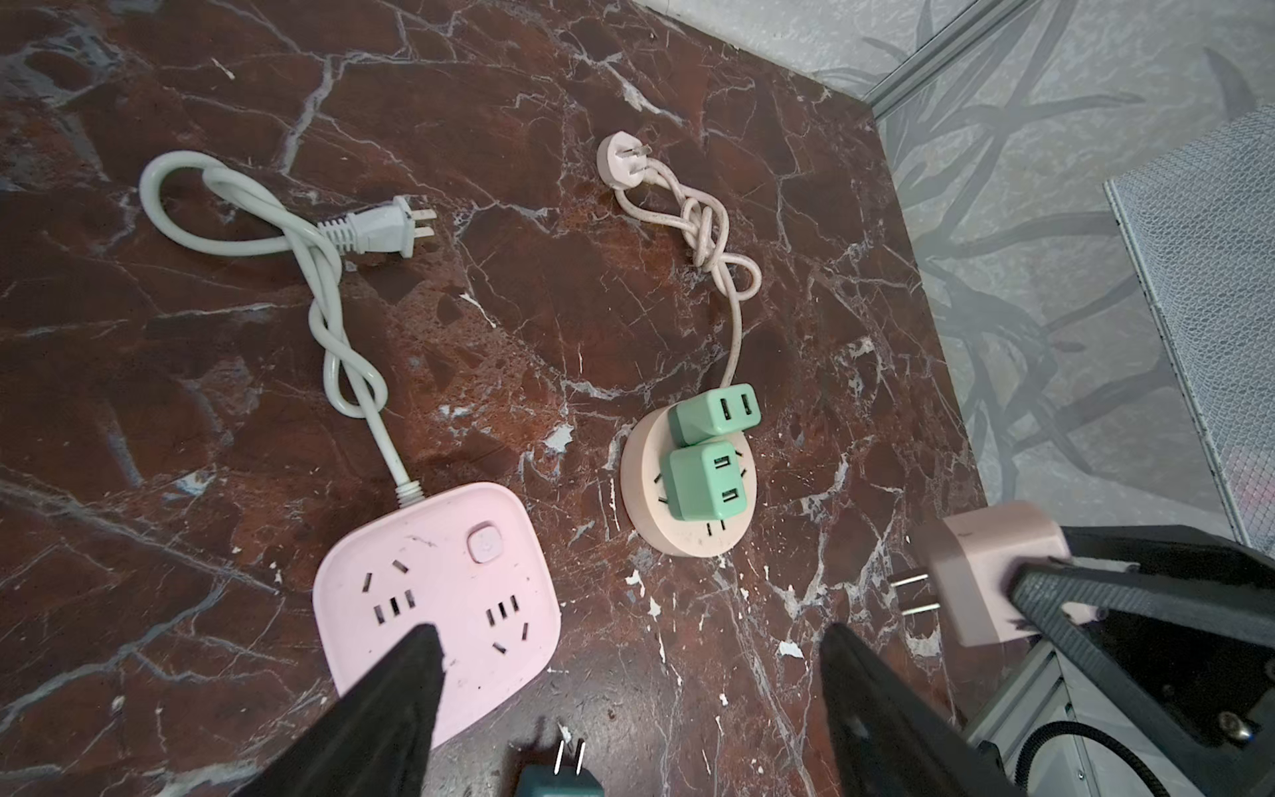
Which fits the blank to make this true, closer to or farther from: 'the pink rounded-square power strip is ___ the camera than the white plug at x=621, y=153'?
closer to
To stretch a string straight from the camera to one object, which needs the shorter string, the pink rounded-square power strip or the white plug?
the pink rounded-square power strip
Suppose a fan blew on the pink rounded-square power strip from the side that faces the centre of the picture. Which way would it get pushed, right or left?
left
Suppose the picture is rotated 270 degrees counterclockwise. Is the pink rounded-square power strip then in the top or bottom half?
top
